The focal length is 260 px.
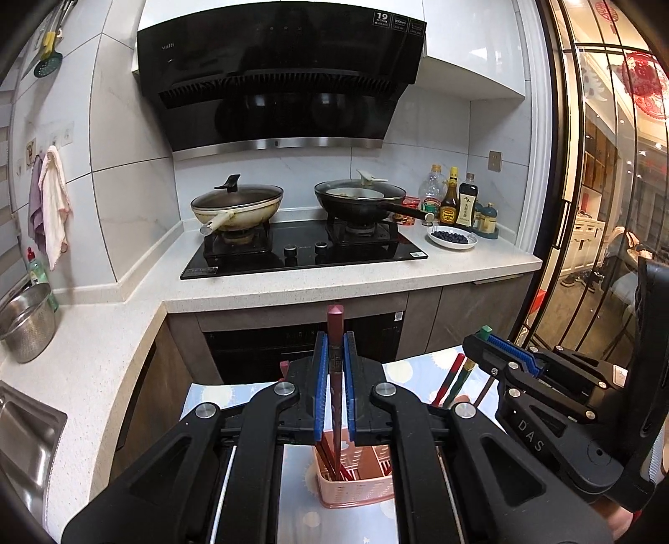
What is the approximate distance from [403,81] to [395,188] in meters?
0.392

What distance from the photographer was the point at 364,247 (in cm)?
84.1

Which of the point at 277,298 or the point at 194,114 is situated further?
the point at 194,114

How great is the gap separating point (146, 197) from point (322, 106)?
0.709m

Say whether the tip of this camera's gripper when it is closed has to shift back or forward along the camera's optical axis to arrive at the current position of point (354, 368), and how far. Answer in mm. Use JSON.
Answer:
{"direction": "back", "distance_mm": 36}

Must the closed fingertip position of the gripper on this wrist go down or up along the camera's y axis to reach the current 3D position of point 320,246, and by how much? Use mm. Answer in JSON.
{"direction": "up", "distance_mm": 109}

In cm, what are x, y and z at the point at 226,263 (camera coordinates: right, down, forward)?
(-32.7, -2.5, 72.6)

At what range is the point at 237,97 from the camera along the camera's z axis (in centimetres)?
70.7

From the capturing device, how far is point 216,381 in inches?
28.79

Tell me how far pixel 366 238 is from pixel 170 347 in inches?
27.94

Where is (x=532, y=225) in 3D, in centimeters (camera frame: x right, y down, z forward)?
(81.3, -19.0, 82.1)

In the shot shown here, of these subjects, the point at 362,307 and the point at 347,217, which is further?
the point at 347,217

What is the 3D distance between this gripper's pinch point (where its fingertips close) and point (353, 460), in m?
0.247

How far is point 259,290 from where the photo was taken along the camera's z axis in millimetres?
610

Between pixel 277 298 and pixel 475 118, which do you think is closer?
pixel 277 298

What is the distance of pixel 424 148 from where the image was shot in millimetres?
1103

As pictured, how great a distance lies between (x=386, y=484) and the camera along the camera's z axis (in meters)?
0.196

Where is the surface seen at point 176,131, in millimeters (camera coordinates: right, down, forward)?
(-606, -537, 739)

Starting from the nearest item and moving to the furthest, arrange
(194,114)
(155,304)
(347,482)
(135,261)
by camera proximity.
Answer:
(347,482)
(155,304)
(135,261)
(194,114)

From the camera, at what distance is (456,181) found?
1004 mm

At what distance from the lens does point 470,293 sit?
0.778 m

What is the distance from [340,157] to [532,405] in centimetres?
111.9

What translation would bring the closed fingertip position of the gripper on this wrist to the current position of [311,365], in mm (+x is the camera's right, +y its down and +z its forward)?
(-9, 2, -35)

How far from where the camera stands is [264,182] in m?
1.029

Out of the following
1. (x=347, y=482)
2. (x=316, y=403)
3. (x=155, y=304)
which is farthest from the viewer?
(x=155, y=304)

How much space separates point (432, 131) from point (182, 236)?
126.2 cm

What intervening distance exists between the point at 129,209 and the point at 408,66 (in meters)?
0.971
